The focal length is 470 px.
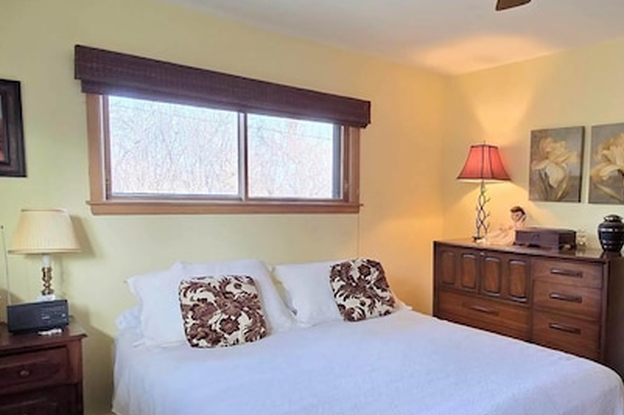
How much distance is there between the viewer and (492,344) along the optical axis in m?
2.28

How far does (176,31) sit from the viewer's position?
282 cm

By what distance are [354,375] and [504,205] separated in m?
2.33

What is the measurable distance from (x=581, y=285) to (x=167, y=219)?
8.07ft

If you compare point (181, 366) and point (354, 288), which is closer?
point (181, 366)

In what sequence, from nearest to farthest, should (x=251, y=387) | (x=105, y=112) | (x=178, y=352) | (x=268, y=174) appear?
(x=251, y=387)
(x=178, y=352)
(x=105, y=112)
(x=268, y=174)

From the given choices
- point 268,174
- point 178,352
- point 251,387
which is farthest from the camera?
point 268,174

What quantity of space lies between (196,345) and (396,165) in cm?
222

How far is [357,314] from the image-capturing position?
9.23 feet

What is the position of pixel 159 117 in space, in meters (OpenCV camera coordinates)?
(-0.88, -0.52, 2.84)

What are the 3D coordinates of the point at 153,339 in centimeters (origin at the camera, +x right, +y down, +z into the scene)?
(-77, 65, 233)

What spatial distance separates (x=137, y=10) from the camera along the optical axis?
2701mm

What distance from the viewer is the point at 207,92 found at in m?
2.87

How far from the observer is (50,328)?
2.22 meters

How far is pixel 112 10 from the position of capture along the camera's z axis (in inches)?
104

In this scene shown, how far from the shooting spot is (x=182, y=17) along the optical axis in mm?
2835

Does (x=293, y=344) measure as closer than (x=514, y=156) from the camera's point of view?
Yes

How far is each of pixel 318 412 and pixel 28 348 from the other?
1.32m

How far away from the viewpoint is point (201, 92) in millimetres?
2850

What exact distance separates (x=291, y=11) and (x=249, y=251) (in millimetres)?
1474

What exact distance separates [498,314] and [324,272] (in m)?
1.26

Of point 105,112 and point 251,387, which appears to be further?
point 105,112

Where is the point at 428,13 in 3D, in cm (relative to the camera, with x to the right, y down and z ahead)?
(68, -112, 275)
